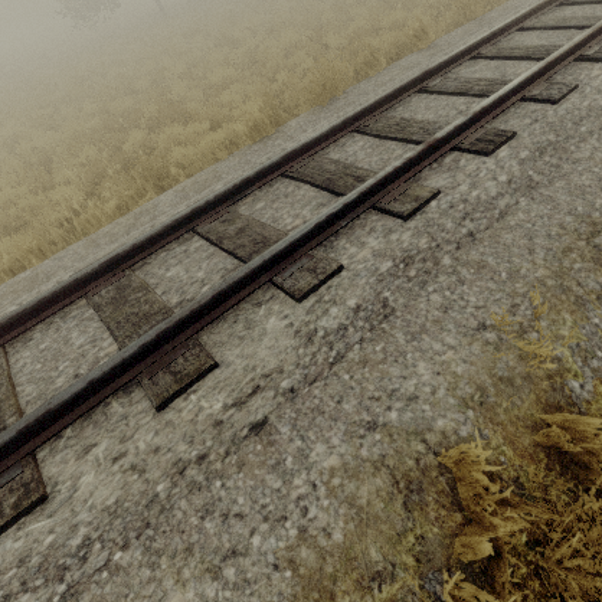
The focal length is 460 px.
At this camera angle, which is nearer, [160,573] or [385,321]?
[160,573]

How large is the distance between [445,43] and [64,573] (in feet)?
29.3

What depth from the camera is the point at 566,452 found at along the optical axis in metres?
2.61

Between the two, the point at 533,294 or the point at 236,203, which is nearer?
the point at 533,294

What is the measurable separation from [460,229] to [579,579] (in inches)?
97.9

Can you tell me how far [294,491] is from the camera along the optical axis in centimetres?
267

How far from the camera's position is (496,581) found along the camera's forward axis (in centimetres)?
227

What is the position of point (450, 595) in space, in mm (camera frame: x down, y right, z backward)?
(1405, 730, -2308)

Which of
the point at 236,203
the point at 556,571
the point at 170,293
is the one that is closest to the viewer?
the point at 556,571

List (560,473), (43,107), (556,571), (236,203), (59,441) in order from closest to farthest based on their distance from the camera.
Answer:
(556,571) < (560,473) < (59,441) < (236,203) < (43,107)

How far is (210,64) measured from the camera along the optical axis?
1245cm

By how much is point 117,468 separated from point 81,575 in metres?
0.54

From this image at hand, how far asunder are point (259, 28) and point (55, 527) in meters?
16.4

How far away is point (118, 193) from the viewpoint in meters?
7.06

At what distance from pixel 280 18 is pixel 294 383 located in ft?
49.9

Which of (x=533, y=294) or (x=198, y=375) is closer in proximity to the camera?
(x=533, y=294)

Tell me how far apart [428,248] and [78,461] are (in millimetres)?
2877

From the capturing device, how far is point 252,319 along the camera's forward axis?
3.63 m

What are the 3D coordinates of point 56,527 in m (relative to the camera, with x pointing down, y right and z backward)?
(1.26, -1.36, -2.86)

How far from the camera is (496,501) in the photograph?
2450 millimetres

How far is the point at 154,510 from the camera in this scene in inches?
113

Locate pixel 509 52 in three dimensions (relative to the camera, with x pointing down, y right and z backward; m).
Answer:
(-3.56, 2.98, -6.06)

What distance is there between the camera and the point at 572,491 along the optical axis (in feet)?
8.28
